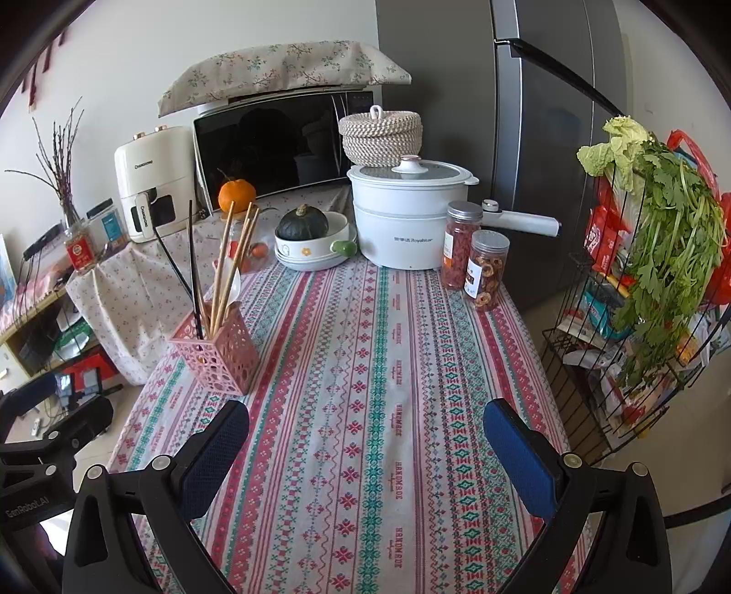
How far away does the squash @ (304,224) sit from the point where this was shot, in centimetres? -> about 49.3 cm
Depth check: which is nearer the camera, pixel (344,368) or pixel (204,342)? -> pixel (204,342)
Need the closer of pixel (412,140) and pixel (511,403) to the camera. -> pixel (511,403)
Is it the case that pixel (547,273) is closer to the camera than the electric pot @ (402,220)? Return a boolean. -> false
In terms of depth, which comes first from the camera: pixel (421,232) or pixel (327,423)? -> pixel (327,423)
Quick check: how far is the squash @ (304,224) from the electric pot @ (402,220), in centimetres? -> about 18.4 cm
